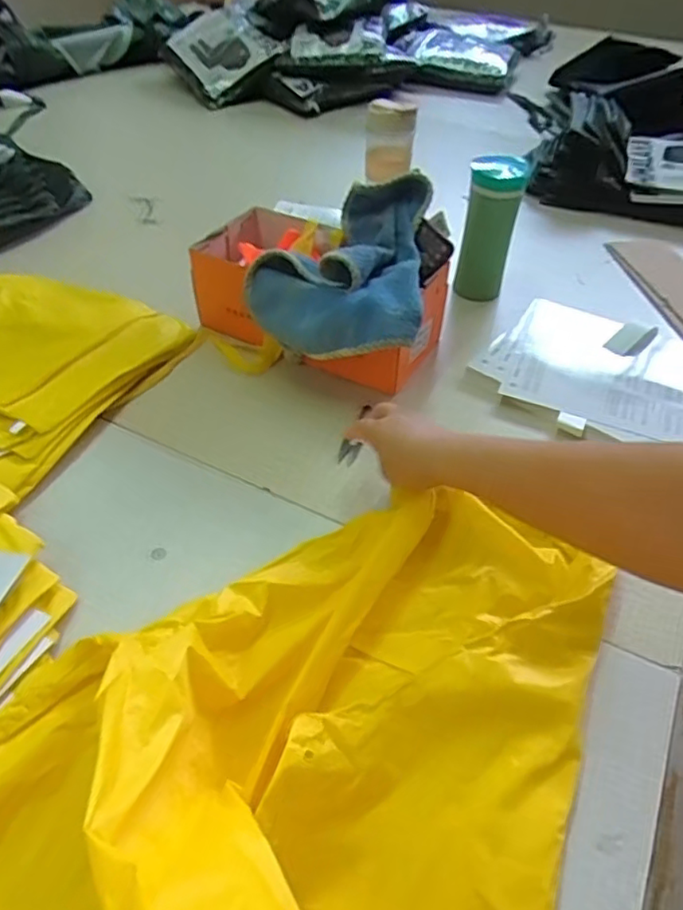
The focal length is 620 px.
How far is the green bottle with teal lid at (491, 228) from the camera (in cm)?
88.5
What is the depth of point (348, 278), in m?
0.688
